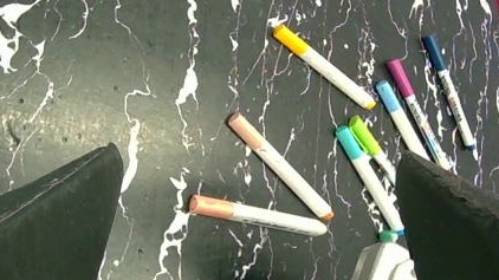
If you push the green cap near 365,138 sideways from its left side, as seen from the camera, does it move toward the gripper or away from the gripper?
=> Away from the gripper.
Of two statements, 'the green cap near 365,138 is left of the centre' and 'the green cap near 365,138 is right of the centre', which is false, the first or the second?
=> The first.
